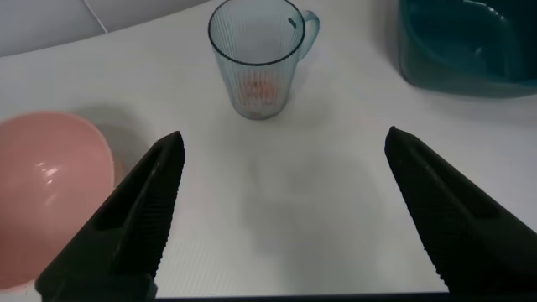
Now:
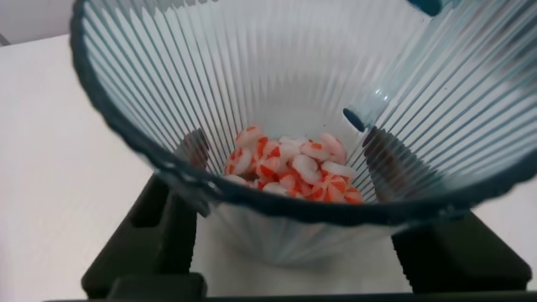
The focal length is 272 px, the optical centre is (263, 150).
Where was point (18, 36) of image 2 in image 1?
[115, 24]
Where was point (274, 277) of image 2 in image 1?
[256, 123]
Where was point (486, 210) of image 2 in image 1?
[344, 98]
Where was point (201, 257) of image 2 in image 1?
[227, 118]
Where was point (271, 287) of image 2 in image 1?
[254, 126]
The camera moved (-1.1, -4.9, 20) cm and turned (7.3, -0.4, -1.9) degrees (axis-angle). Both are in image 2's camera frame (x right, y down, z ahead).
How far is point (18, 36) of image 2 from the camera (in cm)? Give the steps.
In image 1: (115, 24)
Lens distortion: small
Without the rotation = (115, 24) rotated by (-7.3, 0.4, 1.9) degrees = (128, 60)
Parallax in x = 128 - 18 = 110 px
Pixels from centre = 128 - 263 = -135 px
Depth = (focal length * move right - pixels from centre * move ahead) / parallax = (272 * (-1.1) - (-135) * 20) / 110 = (-299.2 - (-2700)) / 110 = 2400.8 / 110 = 21.8 cm
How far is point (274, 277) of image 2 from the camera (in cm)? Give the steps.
In image 1: (256, 123)
Lens distortion: small
Without the rotation = (256, 123) rotated by (-7.3, 0.4, 1.9) degrees = (258, 158)
Parallax in y = 158 - 277 = -119 px
Pixels from centre = 158 - 150 = 8 px
Depth = (focal length * move down - pixels from centre * move ahead) / parallax = (272 * (-4.9) - 8 * 20) / (-119) = (-1332.8 - 160) / (-119) = -1492.8 / (-119) = 12.5 cm
